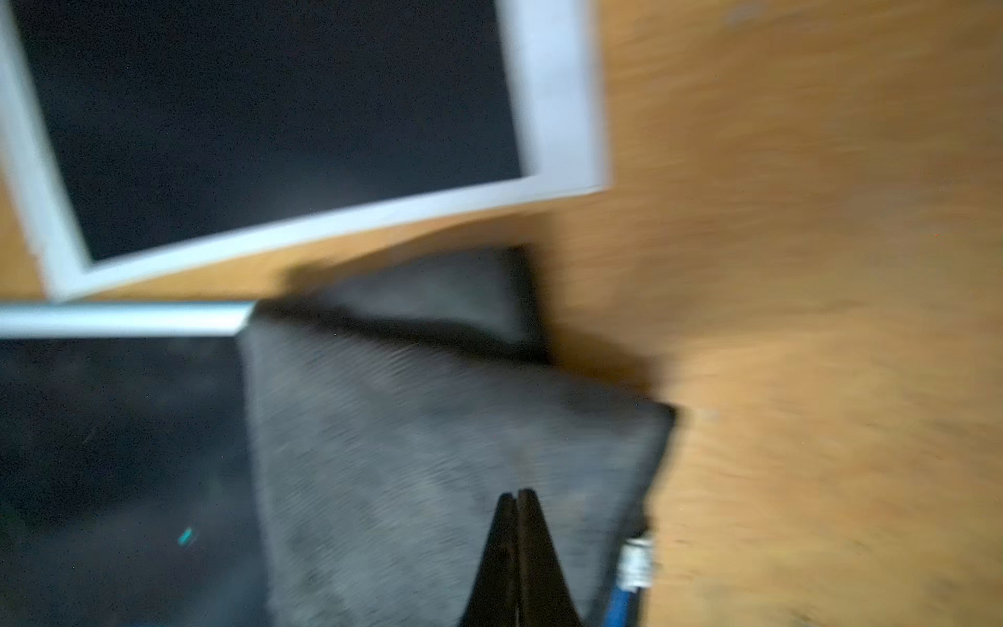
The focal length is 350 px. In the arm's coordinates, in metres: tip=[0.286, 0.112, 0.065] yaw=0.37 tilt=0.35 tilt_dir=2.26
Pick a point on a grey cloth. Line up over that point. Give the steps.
Grey cloth: at (395, 429)
Spot straight below the gripper: (515, 442)
Offset right in the picture ≈ -0.048 m
Offset up in the picture ≈ 0.001 m
Picture right, in the arm's axes = (cos(yaw), sin(yaw)) = (cos(0.37), sin(0.37)) = (0.932, 0.362)
Picture up, in the arm's axes = (-sin(yaw), cos(yaw)) = (-0.362, 0.932)
Move = offset right · picture right + offset up · picture up = -0.048 · (0.932, 0.362) + 0.001 · (-0.362, 0.932) = (-0.045, -0.016) m
Goal = tip + move = (0.286, 0.112) + (-0.045, -0.016) = (0.241, 0.096) m
Distance to move = √((-0.045)² + (-0.016)²) = 0.048 m
Already lined up (within 0.02 m)? 0.048 ≥ 0.02, so no
